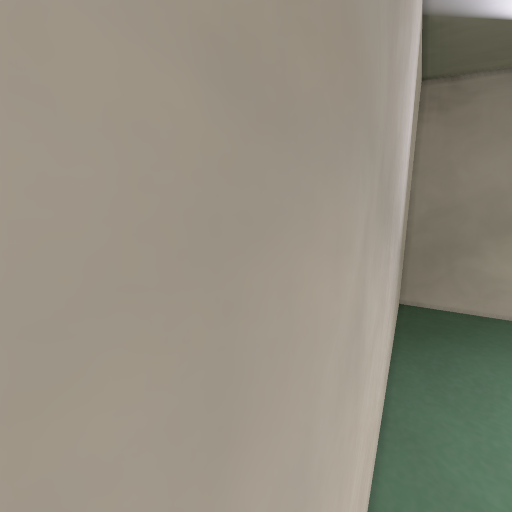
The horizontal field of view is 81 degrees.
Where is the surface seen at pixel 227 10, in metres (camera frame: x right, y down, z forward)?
(-0.010, -0.085, 0.103)

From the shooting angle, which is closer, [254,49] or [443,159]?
[254,49]

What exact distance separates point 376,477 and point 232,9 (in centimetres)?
197.5

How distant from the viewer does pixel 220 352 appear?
4.73 inches

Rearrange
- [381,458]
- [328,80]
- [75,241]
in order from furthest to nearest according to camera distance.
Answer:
[381,458], [328,80], [75,241]

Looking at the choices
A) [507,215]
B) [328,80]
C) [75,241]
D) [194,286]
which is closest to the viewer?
[75,241]

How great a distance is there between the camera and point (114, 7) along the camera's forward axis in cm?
6.7

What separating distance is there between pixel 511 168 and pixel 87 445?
3.531 m

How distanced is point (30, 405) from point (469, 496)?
6.750 feet

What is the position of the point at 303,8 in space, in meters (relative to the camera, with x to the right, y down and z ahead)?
(0.026, -0.134, 0.161)

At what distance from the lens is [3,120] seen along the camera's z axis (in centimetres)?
5.1

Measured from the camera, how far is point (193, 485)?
4.42 inches

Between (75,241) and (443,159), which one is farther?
(443,159)

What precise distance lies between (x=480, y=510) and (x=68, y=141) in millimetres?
2058

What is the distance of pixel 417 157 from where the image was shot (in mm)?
2936

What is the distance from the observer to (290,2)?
14.7cm

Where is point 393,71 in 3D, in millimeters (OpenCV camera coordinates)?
(269, -361, 585)

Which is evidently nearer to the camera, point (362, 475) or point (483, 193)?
point (362, 475)

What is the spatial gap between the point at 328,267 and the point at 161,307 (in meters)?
0.201

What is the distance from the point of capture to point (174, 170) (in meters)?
0.088

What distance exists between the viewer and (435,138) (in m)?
2.829

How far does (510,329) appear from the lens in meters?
2.790

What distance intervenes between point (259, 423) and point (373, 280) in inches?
20.76
